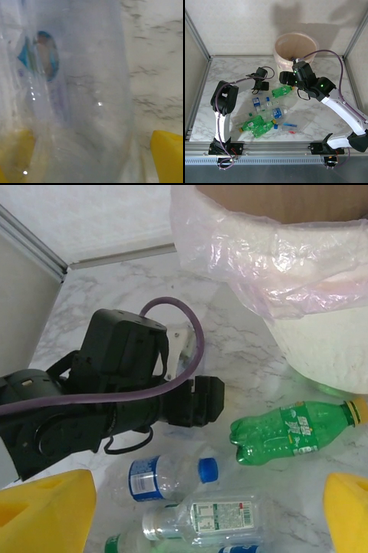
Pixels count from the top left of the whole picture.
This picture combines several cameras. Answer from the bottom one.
From the wrist camera view, how far is the yellow cap at <359, 411> from the fingertips? ~30.5 cm
From the wrist camera view, how far is the pinkish bag liner at <320, 279> from the fingertips? ~11.2 cm
From the wrist camera view, how far is the blue cap at <208, 470> from the fingertips? ~30.3 cm
